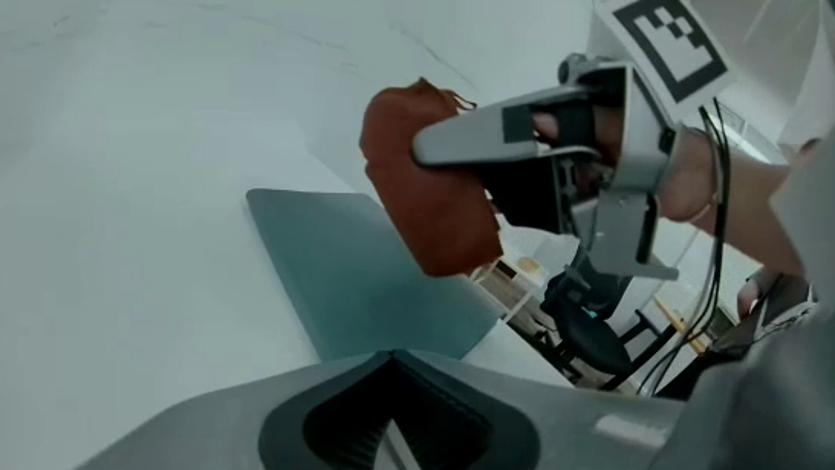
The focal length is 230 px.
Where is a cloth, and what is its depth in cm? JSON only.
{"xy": [441, 213], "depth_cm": 15.1}
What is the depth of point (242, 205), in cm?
19.4
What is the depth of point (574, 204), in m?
0.115
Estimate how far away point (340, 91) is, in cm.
41.4
